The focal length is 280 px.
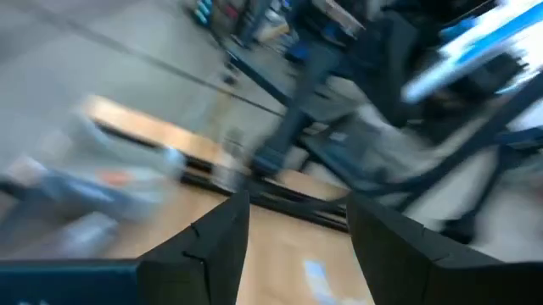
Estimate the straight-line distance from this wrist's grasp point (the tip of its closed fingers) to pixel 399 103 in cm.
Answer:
13.5

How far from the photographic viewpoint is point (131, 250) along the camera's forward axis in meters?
0.44

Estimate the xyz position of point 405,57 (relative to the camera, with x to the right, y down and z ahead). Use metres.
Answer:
(0.096, -0.072, 0.201)

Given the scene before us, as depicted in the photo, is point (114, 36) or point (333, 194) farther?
point (114, 36)

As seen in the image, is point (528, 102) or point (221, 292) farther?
point (528, 102)

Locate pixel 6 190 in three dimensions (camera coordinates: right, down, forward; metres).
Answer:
(-0.391, 0.051, 0.398)

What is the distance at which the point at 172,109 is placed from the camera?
223.8cm

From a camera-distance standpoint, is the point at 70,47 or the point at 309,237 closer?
the point at 309,237

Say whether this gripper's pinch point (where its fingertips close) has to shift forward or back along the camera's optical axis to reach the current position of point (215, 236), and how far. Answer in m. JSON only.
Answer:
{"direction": "back", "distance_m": 0.040}

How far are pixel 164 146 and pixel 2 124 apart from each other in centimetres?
147.6

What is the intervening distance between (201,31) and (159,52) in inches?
38.24

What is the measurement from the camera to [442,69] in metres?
0.20

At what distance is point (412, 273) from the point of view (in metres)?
0.07

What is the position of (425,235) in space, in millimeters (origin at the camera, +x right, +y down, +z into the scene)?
(39, 21, 70)

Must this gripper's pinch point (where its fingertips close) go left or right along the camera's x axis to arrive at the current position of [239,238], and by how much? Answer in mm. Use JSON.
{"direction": "left", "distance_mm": 21}

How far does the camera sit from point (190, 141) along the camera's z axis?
0.69m

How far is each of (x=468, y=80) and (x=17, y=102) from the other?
2.21 meters

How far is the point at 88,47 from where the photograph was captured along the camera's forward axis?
7.692ft

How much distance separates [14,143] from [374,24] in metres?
1.86

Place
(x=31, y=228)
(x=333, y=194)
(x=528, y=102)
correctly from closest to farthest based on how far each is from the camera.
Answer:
(x=31, y=228)
(x=528, y=102)
(x=333, y=194)

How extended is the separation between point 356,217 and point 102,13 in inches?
143.42

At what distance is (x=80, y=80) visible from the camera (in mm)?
2007

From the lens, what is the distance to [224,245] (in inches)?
2.81

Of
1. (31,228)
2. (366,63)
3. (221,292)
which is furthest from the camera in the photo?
(31,228)

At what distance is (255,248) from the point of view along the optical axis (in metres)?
0.55

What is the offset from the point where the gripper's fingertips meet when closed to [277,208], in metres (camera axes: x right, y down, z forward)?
(-0.003, 0.108, 0.544)

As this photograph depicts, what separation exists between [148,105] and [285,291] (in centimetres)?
200.8
